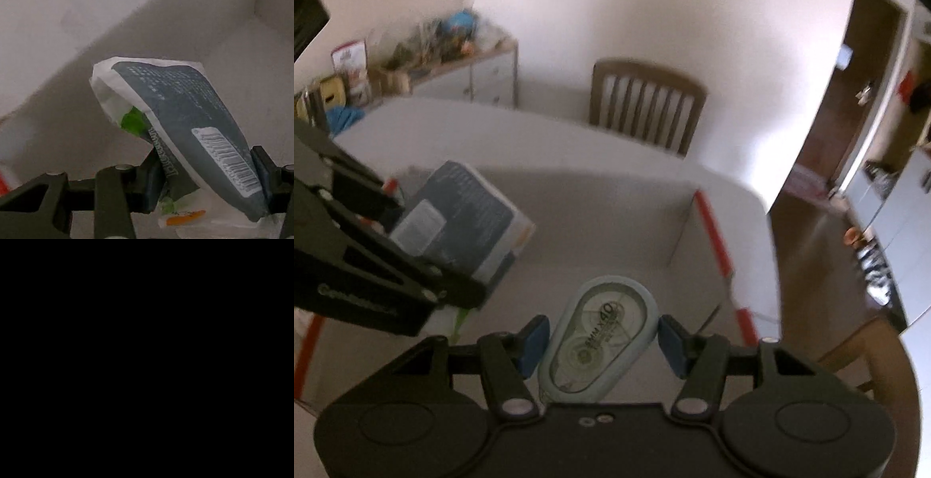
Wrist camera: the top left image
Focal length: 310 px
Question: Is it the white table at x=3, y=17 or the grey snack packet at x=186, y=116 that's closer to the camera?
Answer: grey snack packet

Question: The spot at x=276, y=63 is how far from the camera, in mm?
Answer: 280

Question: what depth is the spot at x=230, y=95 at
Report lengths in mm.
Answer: 276

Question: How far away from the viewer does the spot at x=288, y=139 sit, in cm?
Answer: 24.6

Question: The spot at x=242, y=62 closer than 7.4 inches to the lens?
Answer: nope

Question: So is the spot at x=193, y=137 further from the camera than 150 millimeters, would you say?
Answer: nope

